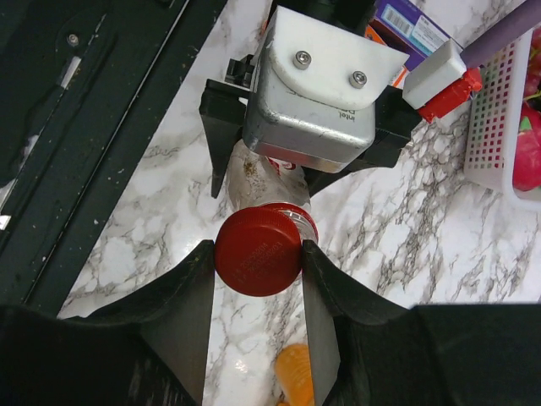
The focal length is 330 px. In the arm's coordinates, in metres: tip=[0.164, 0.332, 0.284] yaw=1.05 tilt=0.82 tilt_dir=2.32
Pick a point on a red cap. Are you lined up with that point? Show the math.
Red cap: at (258, 251)
Spot straight below the gripper: (259, 248)
Gap right in the image ≈ -0.003 m
Gap up in the image ≈ 0.002 m
Image right, in the arm's axes = (cos(yaw), sin(yaw)) = (cos(1.05), sin(1.05)) = (0.498, 0.867)
Image up, in the arm's axes = (-sin(yaw), cos(yaw)) = (-0.867, 0.498)
Move = gap right × image right + gap up × image up = -0.003 × (0.498, 0.867) + 0.002 × (-0.867, 0.498) = (-0.003, -0.002) m
Goal = tip + move = (0.164, 0.332) + (-0.003, -0.002) = (0.161, 0.330) m
Distance to move = √((-0.003)² + (-0.002)²) = 0.004 m
Lined up (within 0.02 m)? 0.004 < 0.02, so yes
